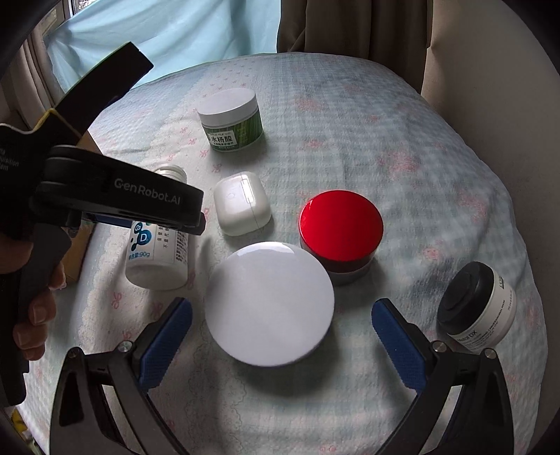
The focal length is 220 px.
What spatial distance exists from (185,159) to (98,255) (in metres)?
0.151

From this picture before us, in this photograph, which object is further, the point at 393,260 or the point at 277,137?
the point at 277,137

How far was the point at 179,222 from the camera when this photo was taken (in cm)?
10.2

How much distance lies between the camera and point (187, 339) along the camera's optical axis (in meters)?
0.128

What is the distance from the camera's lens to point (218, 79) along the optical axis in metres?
0.356

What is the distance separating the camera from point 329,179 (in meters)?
0.186

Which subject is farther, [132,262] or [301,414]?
[132,262]

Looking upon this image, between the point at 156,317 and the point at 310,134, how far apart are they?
237mm

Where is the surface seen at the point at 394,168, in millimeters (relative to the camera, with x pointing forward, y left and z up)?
(185, -115, 70)

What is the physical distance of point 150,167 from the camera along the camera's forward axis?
8.88 inches

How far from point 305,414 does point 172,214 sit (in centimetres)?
13.5

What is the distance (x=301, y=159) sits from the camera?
0.203 m

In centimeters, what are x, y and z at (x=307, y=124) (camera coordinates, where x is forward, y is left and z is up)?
(23.2, -3.3, 13.8)

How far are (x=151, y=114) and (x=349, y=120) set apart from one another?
361 mm

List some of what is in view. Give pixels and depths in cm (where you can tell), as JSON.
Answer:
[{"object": "bedspread", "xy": [385, 122], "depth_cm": 22.7}, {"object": "white-lidded jar", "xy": [269, 302], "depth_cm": 10.1}, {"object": "black-capped white jar", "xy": [480, 304]}, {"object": "white earbud case", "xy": [242, 207], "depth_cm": 16.0}, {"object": "red-lidded jar", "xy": [339, 230], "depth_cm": 11.8}]

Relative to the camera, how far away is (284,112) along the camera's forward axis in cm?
25.0

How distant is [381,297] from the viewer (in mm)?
128

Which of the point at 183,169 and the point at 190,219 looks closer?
the point at 190,219
